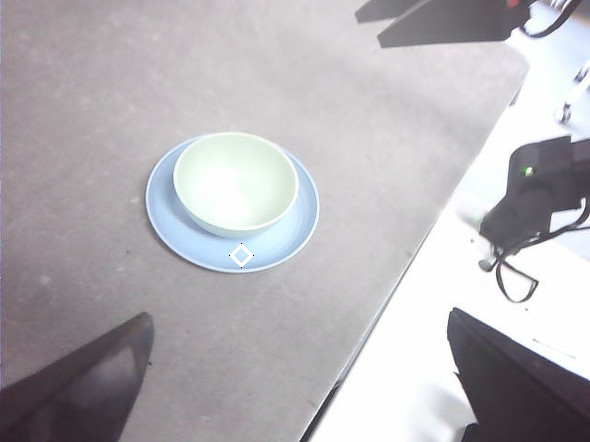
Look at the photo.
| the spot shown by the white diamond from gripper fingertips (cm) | 35.4 |
